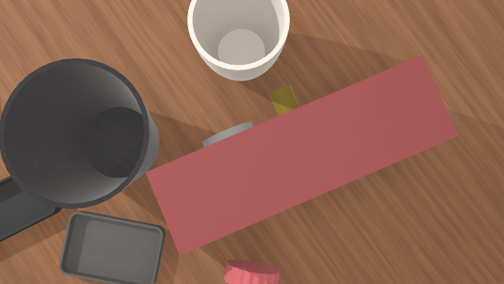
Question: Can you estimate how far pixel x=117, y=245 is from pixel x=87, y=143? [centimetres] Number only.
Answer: 8.0

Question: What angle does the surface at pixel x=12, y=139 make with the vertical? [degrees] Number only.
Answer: 9

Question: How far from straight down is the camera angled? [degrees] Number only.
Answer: 4

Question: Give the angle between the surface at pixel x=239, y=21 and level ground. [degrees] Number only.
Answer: 75

